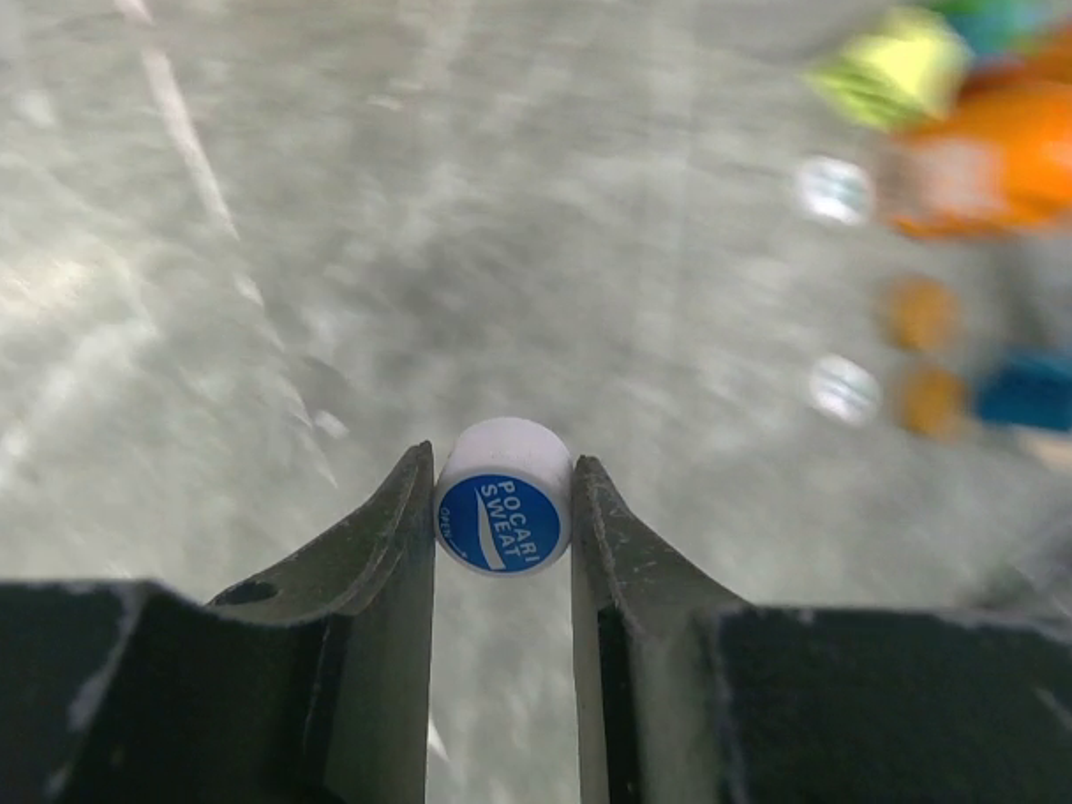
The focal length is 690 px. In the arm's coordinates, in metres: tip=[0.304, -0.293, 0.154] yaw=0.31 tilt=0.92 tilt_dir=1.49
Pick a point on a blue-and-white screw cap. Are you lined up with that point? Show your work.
Blue-and-white screw cap: pixel (503, 487)
Where the gripper would land if lowered vertically: (515, 467)
Offset right in the picture ≈ -0.009 m
Offset up in the picture ≈ -0.001 m
Picture right, in the arm's axes = (cos(yaw), sin(yaw)) = (cos(0.31), sin(0.31)) = (0.952, 0.305)
Picture up, in the arm's axes = (-sin(yaw), cos(yaw)) = (-0.305, 0.952)
Move = offset right * picture right + offset up * picture up = -0.009 * (0.952, 0.305) + (-0.001) * (-0.305, 0.952) = (-0.008, -0.004) m
Target = tip + move = (0.304, -0.293) + (-0.008, -0.004) = (0.296, -0.297) m
Distance to move = sqrt((-0.008)^2 + (-0.004)^2) = 0.009 m
Lined up (within 0.02 m)? 0.009 < 0.02, so yes
